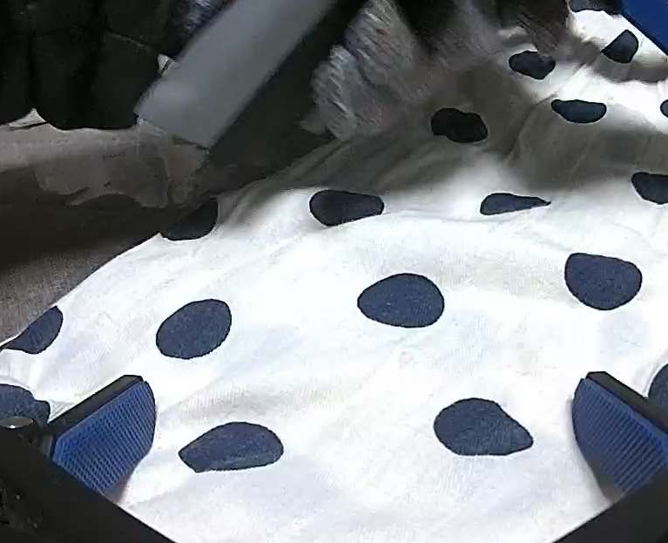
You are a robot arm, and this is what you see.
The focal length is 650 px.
pixel 215,84 distance to camera = 177 mm
straight-line distance pixel 565,310 to pixel 101,54 = 161 mm
nearest pick (pixel 131,414, pixel 101,54) = Pixel 131,414
pixel 565,310 z distance from camera = 163 mm
lens-to-pixel 597,350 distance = 153 mm
pixel 528,219 camera distance = 187 mm
pixel 540,89 depth estimate = 249 mm
real distance pixel 528,219 to pixel 215,84 = 100 mm
